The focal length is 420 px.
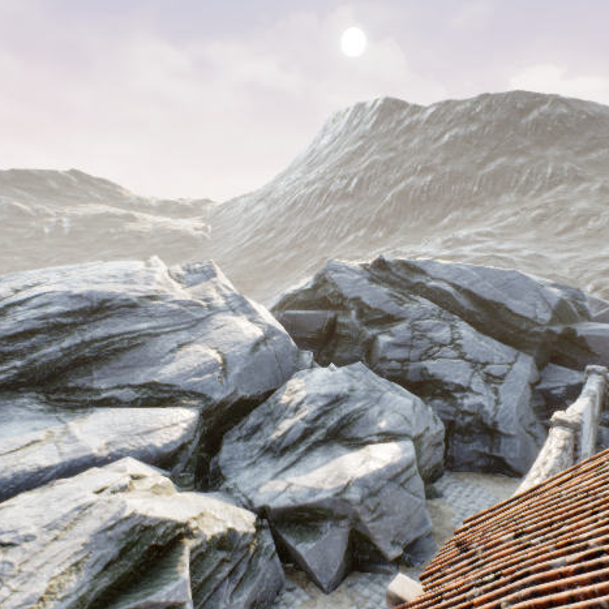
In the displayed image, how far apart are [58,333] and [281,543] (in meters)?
10.5

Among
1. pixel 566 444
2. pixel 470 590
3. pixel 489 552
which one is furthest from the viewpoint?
pixel 566 444

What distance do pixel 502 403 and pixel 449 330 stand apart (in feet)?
13.5

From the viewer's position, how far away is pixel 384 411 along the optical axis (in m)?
13.4

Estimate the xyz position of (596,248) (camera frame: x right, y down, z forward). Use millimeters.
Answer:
(36323, -6915, 49761)

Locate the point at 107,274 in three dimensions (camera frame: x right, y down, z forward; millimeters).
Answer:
(-8550, -1300, 18738)

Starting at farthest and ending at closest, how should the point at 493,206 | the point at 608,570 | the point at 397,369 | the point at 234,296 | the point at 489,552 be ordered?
the point at 493,206 → the point at 234,296 → the point at 397,369 → the point at 489,552 → the point at 608,570

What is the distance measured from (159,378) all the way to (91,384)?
84.1 inches

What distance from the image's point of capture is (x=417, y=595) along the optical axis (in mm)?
5711

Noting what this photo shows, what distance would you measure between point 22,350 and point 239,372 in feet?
23.6

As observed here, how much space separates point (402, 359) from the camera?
55.0ft

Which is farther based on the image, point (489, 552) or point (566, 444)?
point (566, 444)

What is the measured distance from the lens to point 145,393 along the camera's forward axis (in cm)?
1322

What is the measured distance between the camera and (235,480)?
11.9 meters

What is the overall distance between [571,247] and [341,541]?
55.5 m

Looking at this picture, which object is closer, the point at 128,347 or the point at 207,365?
the point at 207,365

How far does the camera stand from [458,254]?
4735 cm

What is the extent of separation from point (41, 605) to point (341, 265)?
1783cm

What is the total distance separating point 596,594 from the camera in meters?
3.17

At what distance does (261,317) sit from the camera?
16.9 m

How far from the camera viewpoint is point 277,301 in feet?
83.4

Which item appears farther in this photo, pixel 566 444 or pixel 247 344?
pixel 247 344

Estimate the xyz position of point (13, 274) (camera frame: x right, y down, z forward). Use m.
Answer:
(-14.13, -1.45, 21.20)
